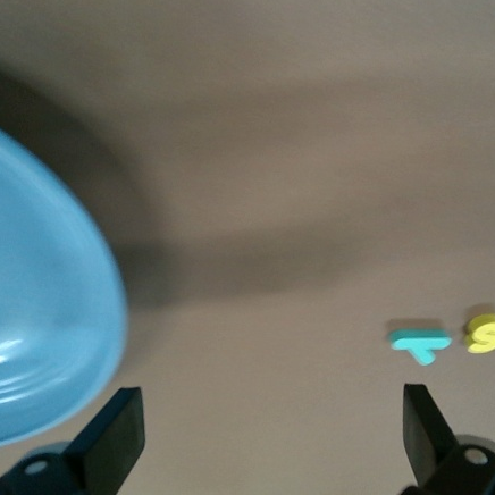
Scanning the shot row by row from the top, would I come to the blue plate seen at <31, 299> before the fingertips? yes
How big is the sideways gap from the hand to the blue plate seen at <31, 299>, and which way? left by 11.6 centimeters
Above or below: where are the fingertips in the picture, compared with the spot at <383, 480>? above
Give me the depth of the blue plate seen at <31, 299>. ~20.3 centimeters
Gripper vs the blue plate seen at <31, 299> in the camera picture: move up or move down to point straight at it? up
